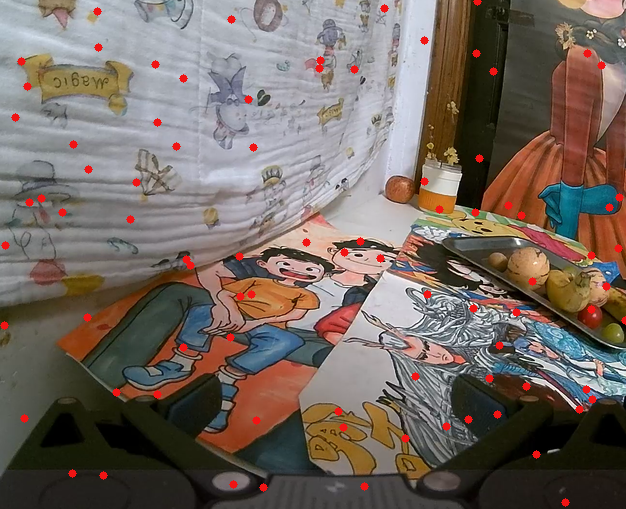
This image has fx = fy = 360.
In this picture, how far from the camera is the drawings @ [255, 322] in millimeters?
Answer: 253mm.
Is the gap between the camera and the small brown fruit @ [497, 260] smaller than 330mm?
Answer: No.
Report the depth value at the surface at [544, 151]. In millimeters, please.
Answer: 818mm.
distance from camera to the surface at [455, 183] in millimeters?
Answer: 677mm.
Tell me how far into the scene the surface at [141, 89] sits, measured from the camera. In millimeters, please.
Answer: 184mm.
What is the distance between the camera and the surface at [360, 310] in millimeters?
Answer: 279mm.
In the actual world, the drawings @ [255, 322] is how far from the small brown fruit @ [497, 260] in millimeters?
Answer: 321mm.
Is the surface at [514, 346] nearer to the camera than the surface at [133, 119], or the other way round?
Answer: The surface at [133, 119].
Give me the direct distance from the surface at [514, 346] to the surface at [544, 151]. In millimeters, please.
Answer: 828mm.
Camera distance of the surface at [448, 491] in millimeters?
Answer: 50mm.
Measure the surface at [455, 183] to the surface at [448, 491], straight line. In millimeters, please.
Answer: 705mm.
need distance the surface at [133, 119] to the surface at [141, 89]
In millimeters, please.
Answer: 19mm.
